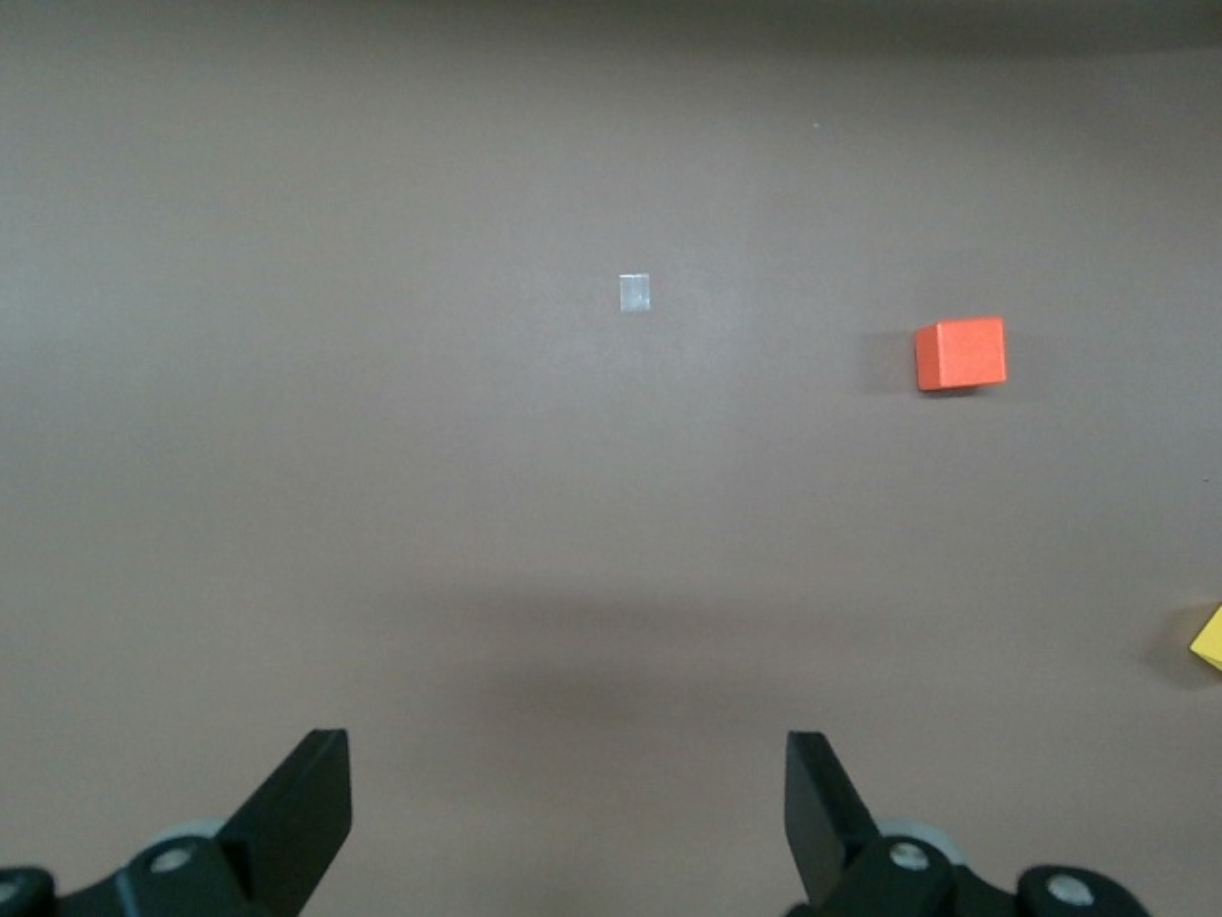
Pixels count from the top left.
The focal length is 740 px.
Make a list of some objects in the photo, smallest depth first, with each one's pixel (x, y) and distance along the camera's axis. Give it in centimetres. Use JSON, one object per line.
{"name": "orange cube", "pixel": [949, 352], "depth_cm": 54.6}
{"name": "small silver square", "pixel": [634, 289], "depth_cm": 60.3}

